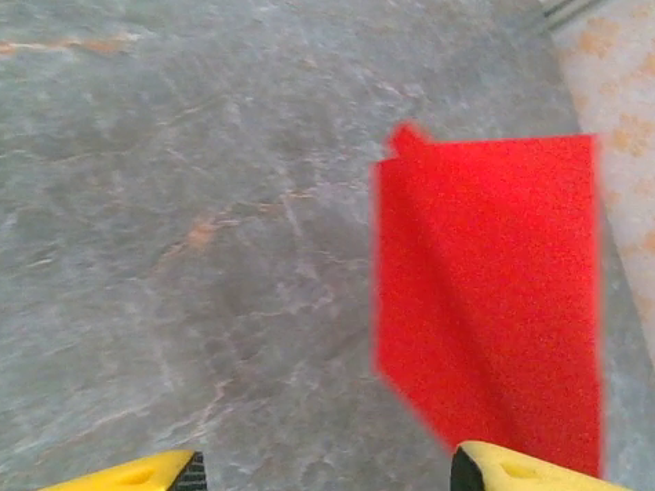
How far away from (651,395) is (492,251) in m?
0.49

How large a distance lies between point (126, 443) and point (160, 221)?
9.8 centimetres

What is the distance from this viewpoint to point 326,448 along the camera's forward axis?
10.70 inches

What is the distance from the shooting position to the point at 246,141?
0.985 feet

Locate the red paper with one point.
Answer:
(490, 284)

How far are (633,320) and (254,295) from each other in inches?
20.38

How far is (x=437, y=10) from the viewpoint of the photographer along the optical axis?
0.51 meters

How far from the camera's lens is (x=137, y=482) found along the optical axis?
7.6 cm

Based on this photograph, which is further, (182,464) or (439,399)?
(439,399)

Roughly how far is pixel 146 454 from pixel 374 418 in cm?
13.3

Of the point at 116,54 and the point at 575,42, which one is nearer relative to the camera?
the point at 116,54

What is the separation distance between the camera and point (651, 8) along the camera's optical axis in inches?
27.23

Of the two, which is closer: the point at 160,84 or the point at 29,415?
the point at 29,415

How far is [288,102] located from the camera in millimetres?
334

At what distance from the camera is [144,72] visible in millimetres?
270

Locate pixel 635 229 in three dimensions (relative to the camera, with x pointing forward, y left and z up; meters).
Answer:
(0.690, -0.389, 0.020)

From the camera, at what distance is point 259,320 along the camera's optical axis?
0.883ft

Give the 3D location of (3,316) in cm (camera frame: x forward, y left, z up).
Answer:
(19.4, 11.8, -2.6)
